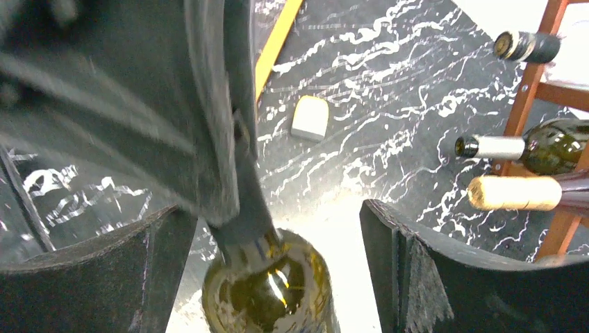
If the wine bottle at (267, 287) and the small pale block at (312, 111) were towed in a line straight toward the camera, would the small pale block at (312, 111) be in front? no
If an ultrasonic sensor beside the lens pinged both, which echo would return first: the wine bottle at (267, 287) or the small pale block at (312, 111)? the wine bottle
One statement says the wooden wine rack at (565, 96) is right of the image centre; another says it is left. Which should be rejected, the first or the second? the second
